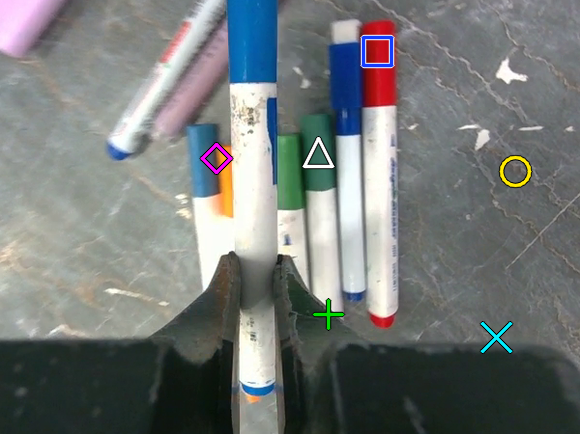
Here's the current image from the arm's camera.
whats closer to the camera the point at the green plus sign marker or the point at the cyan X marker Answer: point at the green plus sign marker
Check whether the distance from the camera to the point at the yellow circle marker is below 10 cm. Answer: nope
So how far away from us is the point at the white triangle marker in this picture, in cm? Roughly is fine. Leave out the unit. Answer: 17
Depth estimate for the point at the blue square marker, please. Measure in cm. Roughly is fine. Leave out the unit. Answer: 15
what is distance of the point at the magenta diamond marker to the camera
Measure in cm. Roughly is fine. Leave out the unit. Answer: 18
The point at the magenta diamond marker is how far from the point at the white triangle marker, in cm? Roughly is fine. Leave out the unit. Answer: 4
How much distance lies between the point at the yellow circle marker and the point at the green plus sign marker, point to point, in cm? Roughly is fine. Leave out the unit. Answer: 12
